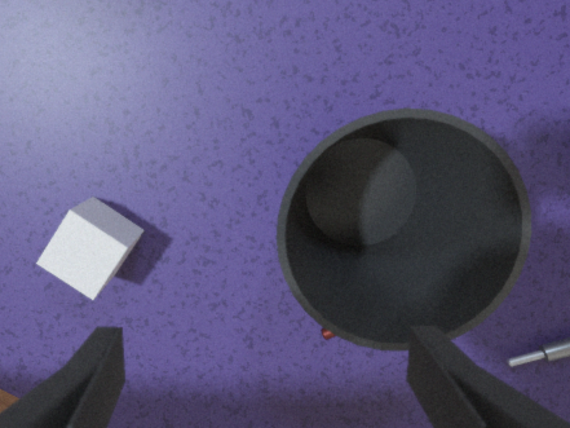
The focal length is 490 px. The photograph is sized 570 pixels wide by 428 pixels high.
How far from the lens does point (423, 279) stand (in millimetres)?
209

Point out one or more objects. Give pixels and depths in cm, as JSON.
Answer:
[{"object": "cup", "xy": [403, 228], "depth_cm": 24.6}, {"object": "plug", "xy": [565, 347], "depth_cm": 26.2}, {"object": "cube", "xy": [89, 246], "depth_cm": 21.7}]

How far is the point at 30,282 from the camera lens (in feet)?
0.828

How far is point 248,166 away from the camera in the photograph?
0.242 meters

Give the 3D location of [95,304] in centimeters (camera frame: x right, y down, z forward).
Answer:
(-10.2, 4.8, 25.7)

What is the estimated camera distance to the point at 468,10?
0.753ft

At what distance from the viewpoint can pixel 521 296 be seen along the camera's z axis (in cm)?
26.3

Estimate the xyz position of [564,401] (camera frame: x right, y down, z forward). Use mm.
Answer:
(147, 99, 278)

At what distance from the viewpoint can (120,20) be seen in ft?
0.735

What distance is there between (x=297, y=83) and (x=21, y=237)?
0.533 feet

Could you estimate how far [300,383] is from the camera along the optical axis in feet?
0.889

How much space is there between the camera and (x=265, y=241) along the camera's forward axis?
252 mm
